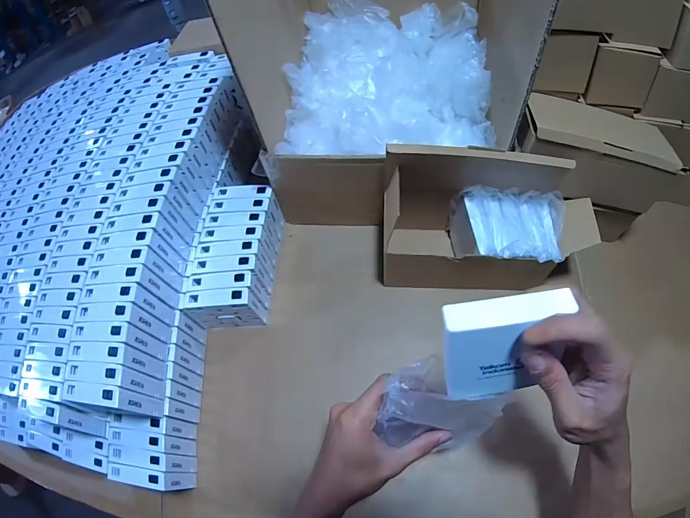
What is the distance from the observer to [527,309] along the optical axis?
0.209 m

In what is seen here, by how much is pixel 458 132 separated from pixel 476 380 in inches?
14.23

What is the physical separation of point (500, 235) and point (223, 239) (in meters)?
0.342

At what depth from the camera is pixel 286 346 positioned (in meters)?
0.485

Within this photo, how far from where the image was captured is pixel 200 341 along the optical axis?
19.04 inches

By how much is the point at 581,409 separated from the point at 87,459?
1.703ft

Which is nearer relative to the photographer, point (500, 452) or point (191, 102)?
point (500, 452)

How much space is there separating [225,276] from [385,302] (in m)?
0.212

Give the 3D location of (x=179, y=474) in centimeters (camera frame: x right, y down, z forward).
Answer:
(-20.1, 24.3, 36.4)

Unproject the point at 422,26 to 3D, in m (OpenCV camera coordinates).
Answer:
(0.101, -0.341, 0.472)

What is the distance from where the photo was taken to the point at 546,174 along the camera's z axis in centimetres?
40.2

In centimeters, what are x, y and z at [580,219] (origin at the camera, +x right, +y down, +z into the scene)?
(28.6, -5.5, 40.5)

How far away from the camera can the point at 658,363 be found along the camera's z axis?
0.406 m

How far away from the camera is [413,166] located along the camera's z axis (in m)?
0.488

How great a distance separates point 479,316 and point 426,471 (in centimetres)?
28.8

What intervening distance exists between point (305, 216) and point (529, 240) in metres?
0.312

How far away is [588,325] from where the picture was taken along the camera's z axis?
0.186 meters

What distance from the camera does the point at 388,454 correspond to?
0.973ft

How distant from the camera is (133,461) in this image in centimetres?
34.1
